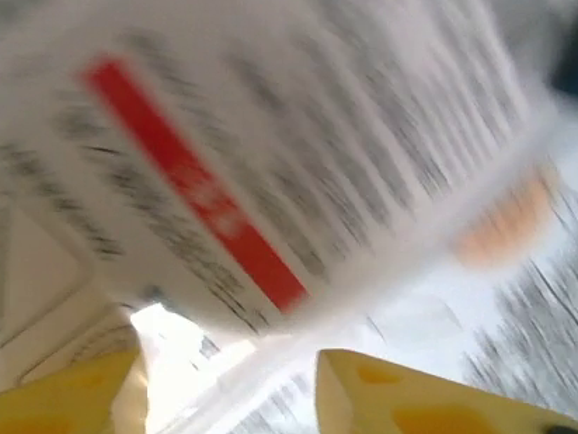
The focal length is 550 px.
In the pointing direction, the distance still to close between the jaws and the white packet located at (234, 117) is 2.1 cm.
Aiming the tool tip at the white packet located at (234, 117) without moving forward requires 0.0 cm to the left and 3.9 cm up.
